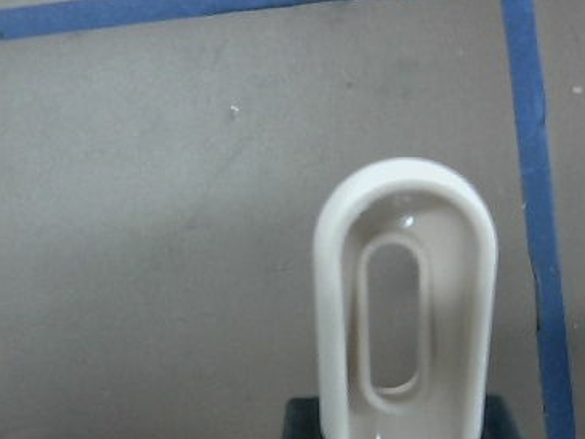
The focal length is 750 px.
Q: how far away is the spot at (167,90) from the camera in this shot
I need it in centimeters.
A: 25.2cm.
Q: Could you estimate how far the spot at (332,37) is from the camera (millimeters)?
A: 248mm.
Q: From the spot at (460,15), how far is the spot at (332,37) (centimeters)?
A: 4.2cm.
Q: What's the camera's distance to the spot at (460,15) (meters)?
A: 0.244m.
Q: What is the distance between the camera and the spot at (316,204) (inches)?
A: 9.8in.
